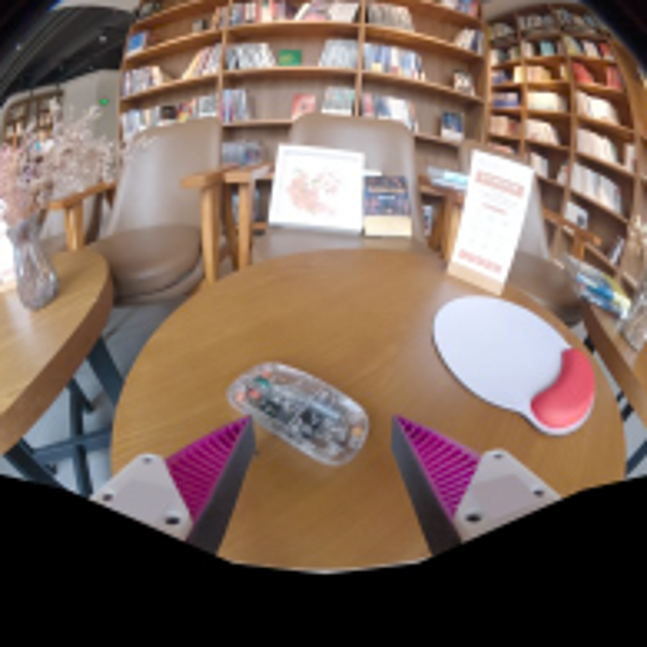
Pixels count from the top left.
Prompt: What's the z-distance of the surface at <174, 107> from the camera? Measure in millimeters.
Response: around 1426 mm

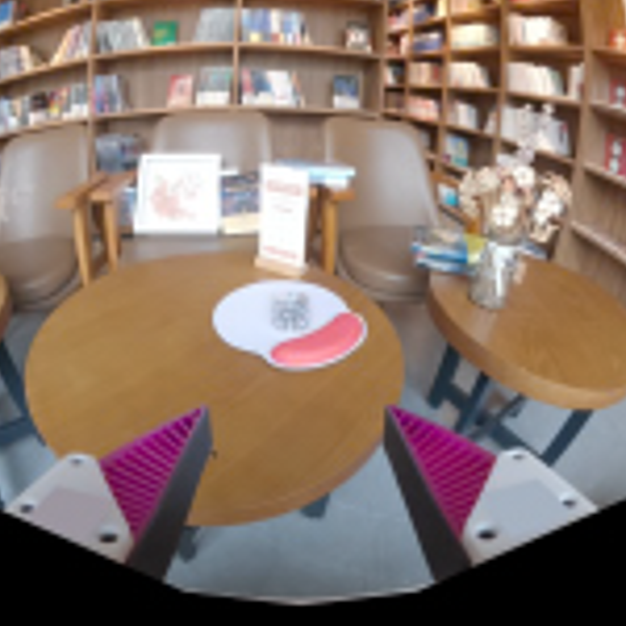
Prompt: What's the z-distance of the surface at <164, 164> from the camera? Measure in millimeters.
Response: around 1116 mm

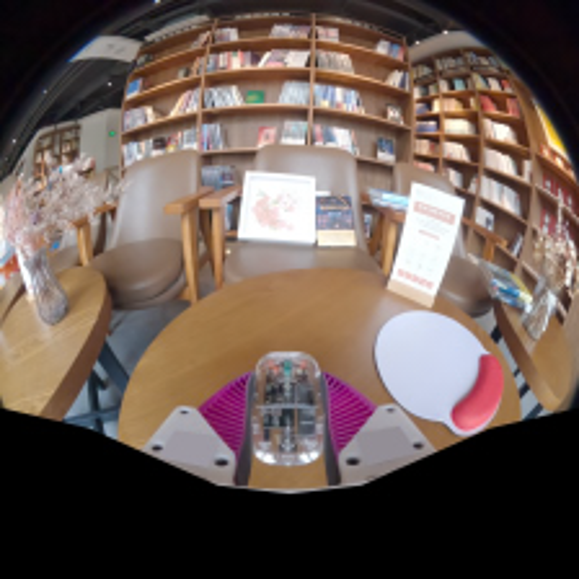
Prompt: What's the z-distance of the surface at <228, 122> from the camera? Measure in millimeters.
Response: around 1561 mm

